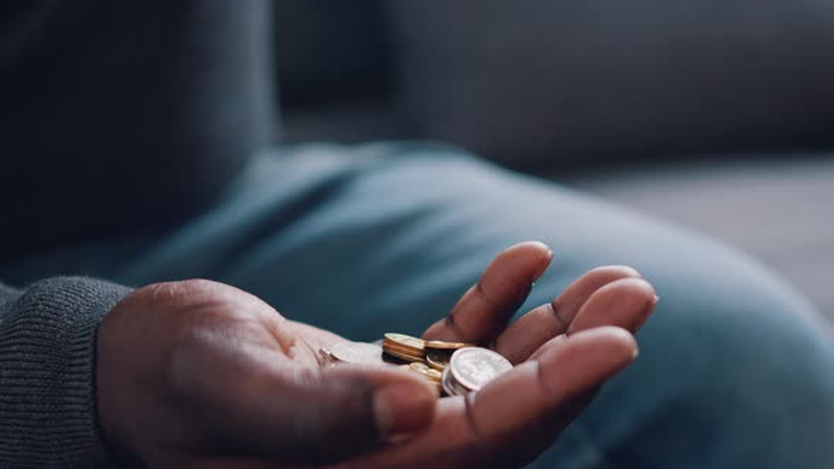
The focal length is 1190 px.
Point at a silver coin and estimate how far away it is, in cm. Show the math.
Position in the image: (477, 366)
Endpoints: (450, 367), (512, 365)
Apparent size = √((512 − 450)² + (367 − 365)²) = 62 px
Actual size ≈ 2.3 cm
Distance from the camera = focal length × actual size / apparent size = 1190 × 2.3 / 62 = 44.1 cm
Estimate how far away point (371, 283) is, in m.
0.590
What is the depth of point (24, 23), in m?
0.595
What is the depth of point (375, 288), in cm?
58.6
